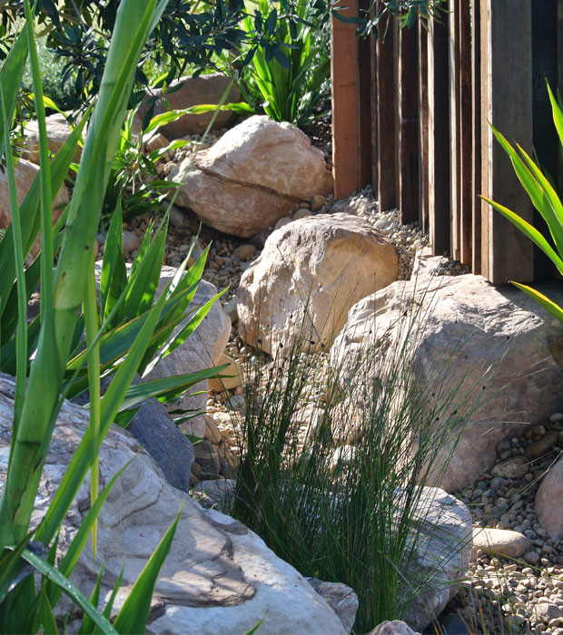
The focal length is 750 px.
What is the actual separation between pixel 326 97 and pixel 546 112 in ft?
9.33

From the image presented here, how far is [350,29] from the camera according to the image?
16.3 ft

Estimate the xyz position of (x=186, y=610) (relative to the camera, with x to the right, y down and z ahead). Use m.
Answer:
(-0.14, 0.42, 1.09)

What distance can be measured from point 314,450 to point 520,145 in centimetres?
185

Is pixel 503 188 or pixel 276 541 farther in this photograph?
pixel 503 188

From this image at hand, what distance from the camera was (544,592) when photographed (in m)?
2.30

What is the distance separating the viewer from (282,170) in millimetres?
5152

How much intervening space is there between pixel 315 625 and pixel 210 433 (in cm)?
218

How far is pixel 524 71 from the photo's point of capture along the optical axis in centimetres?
312

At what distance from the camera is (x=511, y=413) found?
295 cm

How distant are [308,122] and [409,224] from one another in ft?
5.20

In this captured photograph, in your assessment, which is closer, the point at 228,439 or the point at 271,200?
the point at 228,439

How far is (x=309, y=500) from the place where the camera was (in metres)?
1.93

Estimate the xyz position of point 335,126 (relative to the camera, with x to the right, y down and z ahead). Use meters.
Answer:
(0.36, -1.28, 5.04)

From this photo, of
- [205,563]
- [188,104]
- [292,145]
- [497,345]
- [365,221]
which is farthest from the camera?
[188,104]

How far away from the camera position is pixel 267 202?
5.23 meters

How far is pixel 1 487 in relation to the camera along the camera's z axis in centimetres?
115

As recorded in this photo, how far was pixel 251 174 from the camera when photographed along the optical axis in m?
5.12

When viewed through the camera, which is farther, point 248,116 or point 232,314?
point 248,116

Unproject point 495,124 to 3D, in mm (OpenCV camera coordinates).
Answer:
(894, -806, 3146)

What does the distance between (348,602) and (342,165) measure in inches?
156

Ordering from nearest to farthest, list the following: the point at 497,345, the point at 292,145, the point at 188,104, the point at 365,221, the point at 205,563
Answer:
the point at 205,563 < the point at 497,345 < the point at 365,221 < the point at 292,145 < the point at 188,104

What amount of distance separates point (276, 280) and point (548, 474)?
1.95 m
